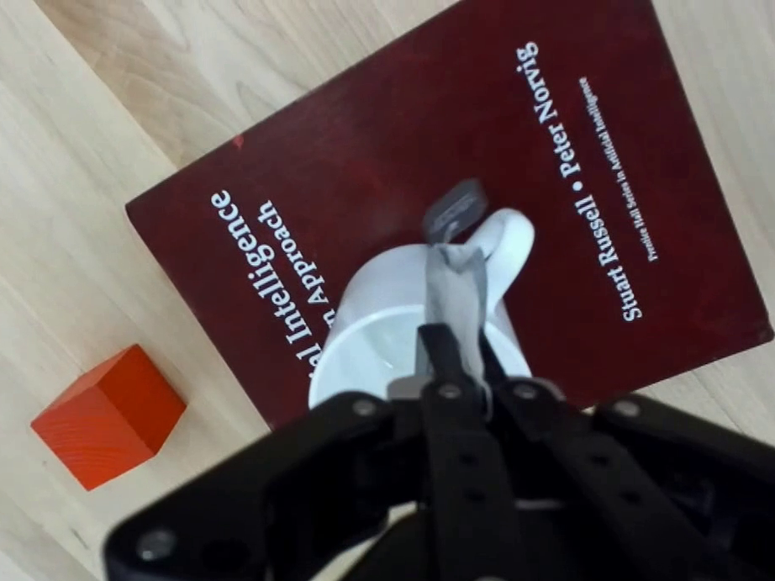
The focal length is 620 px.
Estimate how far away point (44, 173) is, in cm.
33.3
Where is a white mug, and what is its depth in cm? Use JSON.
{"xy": [388, 288], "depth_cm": 22.2}
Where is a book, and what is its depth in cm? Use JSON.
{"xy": [519, 97], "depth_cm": 25.9}
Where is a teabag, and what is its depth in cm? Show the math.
Pixel: (456, 303)
Opposite edges: (425, 319), (485, 318)
Apparent size = sqrt((485 - 425)**2 + (319 - 318)**2) = 60 px
Actual size ~ 1.8 cm
Depth = focal length * actual size / apparent size = 620 * 1.8 / 60 = 18.6 cm
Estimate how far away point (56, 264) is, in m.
0.352
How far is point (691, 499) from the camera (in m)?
0.110
